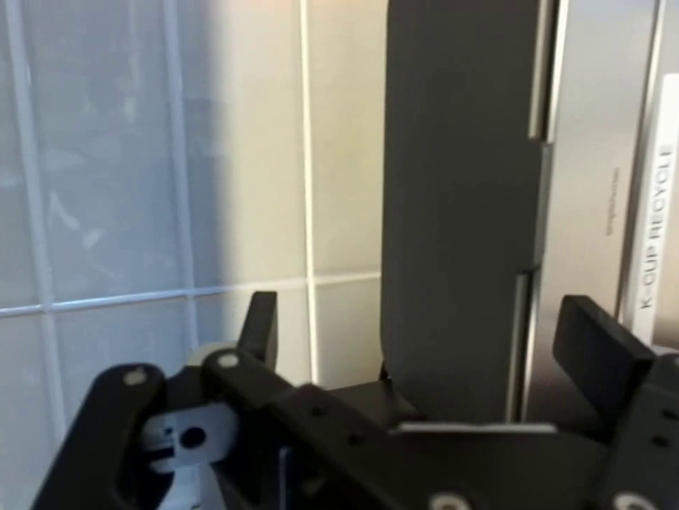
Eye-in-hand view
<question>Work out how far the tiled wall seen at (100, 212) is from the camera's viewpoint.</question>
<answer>38.3 cm</answer>
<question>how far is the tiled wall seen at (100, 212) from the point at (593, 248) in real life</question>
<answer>33.1 cm</answer>
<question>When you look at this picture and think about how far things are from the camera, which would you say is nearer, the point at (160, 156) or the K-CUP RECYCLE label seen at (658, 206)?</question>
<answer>The K-CUP RECYCLE label seen at (658, 206)</answer>
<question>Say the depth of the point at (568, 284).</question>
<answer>20.8 cm</answer>
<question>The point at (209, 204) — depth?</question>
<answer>41.4 cm</answer>
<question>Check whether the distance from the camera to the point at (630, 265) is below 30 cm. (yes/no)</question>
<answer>Yes</answer>
